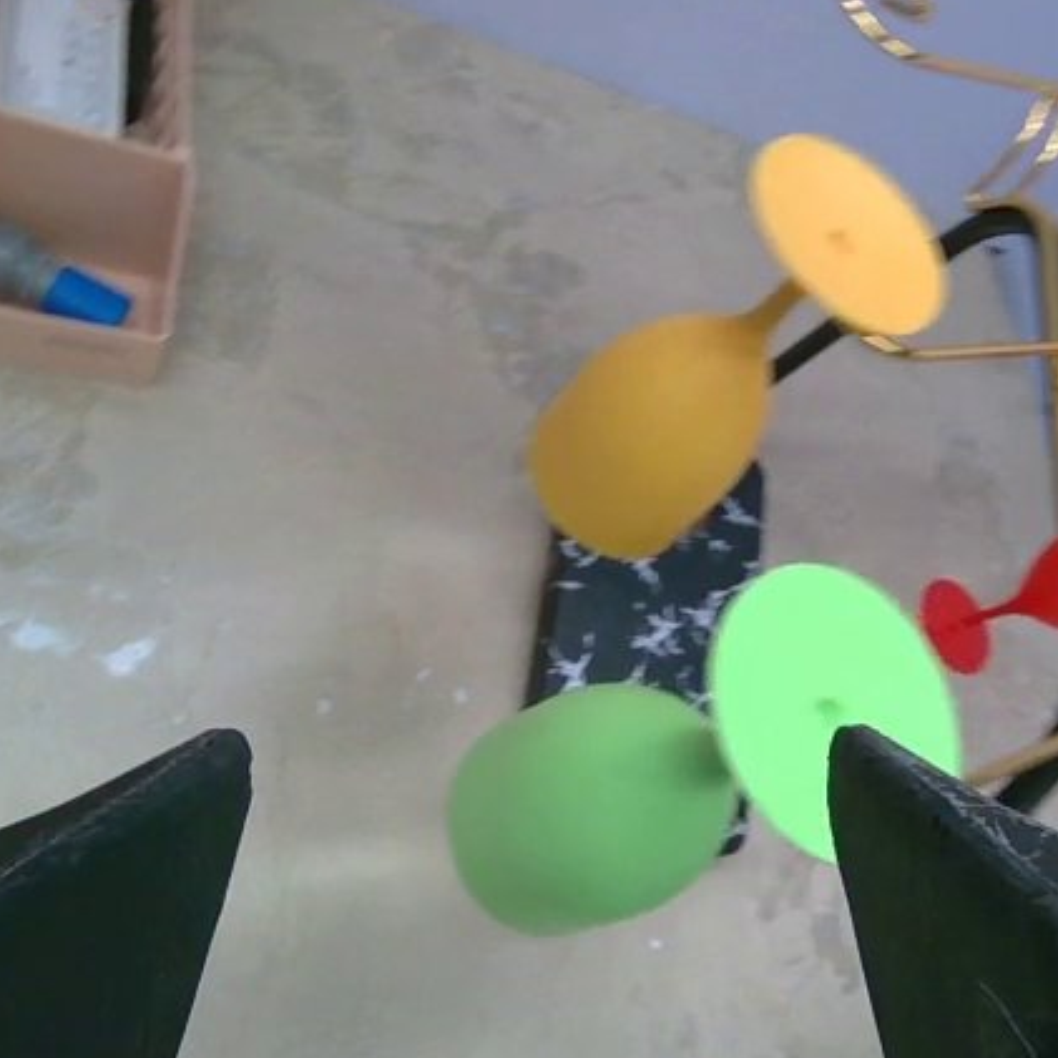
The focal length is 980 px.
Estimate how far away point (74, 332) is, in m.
0.419
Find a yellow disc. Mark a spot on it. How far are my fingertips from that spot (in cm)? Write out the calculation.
Where the fingertips would meet: pixel (536, 748), depth ≈ 14.8 cm
Yellow disc: pixel (848, 234), depth ≈ 31.2 cm
Ahead = object depth - fingertip depth = 31.2 - 14.8 = 16.4 cm
Right of the fingertips ≈ 9.1 cm
Down from the fingertips ≈ -13.7 cm
Distance = √(ahead² + right² + down²) = √(16.4² + 9.1² + (-13.7)²) = 23.2 cm
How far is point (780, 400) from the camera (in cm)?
71.6
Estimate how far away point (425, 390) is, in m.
0.551
